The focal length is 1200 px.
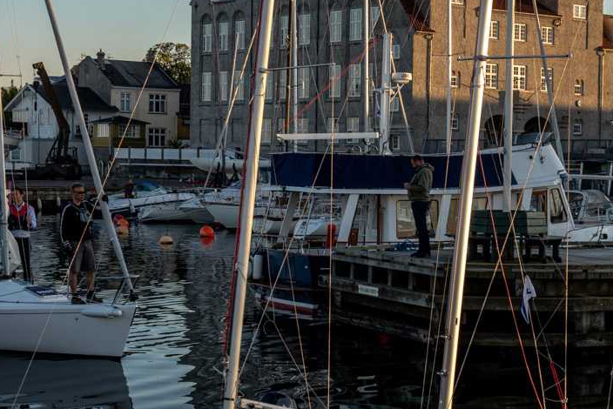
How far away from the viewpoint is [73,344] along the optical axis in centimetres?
2289

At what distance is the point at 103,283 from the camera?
3562 cm

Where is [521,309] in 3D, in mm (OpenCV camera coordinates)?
(4104, 2010, 22752)

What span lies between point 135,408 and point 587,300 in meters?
9.00

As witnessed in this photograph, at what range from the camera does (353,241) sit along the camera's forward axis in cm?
2946

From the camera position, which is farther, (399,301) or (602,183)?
(602,183)

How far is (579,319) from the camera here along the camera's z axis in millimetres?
23438

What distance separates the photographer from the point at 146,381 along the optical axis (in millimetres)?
22107

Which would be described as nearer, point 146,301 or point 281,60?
point 146,301

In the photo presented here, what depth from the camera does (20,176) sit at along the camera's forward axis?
232ft

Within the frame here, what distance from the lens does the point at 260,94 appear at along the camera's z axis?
11.6 metres

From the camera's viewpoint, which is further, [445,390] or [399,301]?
[399,301]

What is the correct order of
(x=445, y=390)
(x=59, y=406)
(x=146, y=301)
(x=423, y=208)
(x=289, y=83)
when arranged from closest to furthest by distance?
1. (x=445, y=390)
2. (x=59, y=406)
3. (x=423, y=208)
4. (x=146, y=301)
5. (x=289, y=83)

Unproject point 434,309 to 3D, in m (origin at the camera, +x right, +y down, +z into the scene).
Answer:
(2.16, 1.78, 20.29)

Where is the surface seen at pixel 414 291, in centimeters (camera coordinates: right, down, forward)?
(220, 177, 2454)

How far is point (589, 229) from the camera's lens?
36.2 m

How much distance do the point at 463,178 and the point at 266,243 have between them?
67.6 ft

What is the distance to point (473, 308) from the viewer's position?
2310cm

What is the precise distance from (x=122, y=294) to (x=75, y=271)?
6.71 m

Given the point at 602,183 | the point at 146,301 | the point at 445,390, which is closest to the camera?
the point at 445,390

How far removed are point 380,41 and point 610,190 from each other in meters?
15.0

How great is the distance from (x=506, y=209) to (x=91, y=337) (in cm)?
857

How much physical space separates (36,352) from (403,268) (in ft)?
24.3
